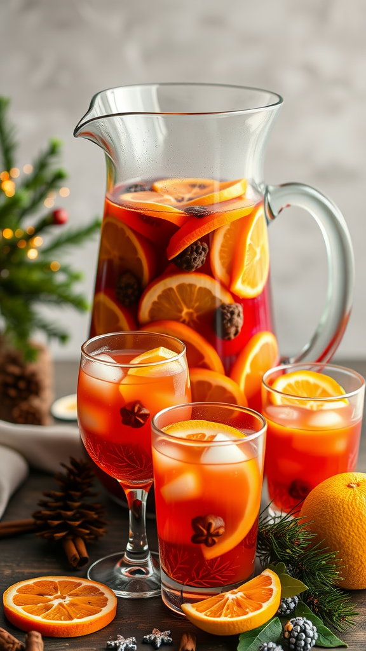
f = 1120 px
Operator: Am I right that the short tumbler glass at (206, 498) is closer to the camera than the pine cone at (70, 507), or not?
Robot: Yes.
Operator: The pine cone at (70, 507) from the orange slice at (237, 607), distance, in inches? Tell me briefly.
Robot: It's about 6.2 inches.
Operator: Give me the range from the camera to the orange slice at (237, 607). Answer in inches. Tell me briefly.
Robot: That's 23.5 inches.
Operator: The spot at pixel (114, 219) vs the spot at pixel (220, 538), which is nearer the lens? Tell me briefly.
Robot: Should be the spot at pixel (220, 538).
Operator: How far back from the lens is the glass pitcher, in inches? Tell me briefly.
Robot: About 26.5 inches from the camera.
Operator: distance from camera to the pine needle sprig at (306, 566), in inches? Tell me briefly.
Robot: Approximately 24.9 inches.
